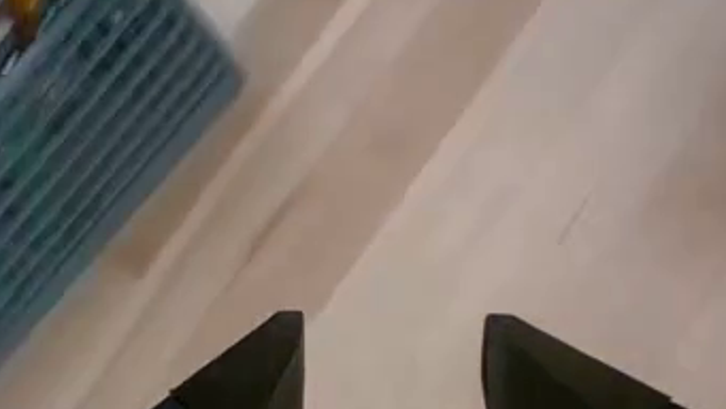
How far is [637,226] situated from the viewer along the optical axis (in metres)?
0.320

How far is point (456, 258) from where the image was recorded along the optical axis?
33.3 centimetres

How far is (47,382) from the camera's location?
360 millimetres

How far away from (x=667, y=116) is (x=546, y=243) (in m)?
0.082

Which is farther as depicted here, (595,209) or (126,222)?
(126,222)

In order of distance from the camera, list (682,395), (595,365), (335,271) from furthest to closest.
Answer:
(335,271) → (682,395) → (595,365)

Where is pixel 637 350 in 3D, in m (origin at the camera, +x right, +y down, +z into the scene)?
(0.118, 0.063, 0.305)

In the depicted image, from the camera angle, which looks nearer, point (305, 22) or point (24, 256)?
point (24, 256)

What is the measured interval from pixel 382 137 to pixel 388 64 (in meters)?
0.041

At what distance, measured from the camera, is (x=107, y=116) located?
0.324 m

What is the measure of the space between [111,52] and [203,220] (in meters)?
0.103

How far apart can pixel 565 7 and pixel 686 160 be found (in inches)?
3.82

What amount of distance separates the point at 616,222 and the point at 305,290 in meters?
0.149

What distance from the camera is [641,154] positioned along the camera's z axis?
0.328 m

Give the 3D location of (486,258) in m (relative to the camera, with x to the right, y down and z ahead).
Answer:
(0.057, 0.026, 0.330)

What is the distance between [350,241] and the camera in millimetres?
346

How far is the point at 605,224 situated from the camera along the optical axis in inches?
12.70

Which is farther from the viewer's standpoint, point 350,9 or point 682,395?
point 350,9

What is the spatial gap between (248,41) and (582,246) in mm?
212

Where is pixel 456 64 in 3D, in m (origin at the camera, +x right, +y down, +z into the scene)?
(0.047, -0.071, 0.361)

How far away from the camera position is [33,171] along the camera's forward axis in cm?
30.6

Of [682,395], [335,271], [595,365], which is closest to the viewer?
[595,365]

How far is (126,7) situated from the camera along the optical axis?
0.965 ft
